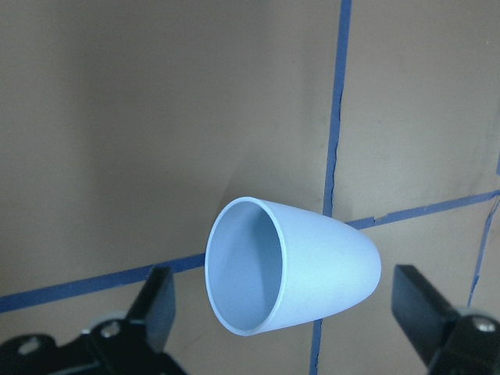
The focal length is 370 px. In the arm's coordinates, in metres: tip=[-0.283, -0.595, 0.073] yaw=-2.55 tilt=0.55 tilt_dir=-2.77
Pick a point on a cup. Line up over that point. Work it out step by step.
Cup: pixel (313, 273)
Going straight down, the gripper lands at: (219, 222)
Offset right in the image: about 0.025 m
Offset up in the image: about -0.012 m
Image right, in the arm's axes = (cos(yaw), sin(yaw)) = (cos(-2.55), sin(-2.55)) = (-0.830, -0.558)
Image up, in the arm's axes = (-sin(yaw), cos(yaw)) = (0.558, -0.830)
Move = offset right * image right + offset up * image up = 0.025 * (-0.830, -0.558) + (-0.012) * (0.558, -0.830) = (-0.027, -0.004) m
Target = tip + move = (-0.283, -0.595) + (-0.027, -0.004) = (-0.310, -0.599) m
Distance to move = sqrt((-0.027)^2 + (-0.004)^2) = 0.027 m
Lined up before the move (within 0.02 m)? 0.027 >= 0.02, so no
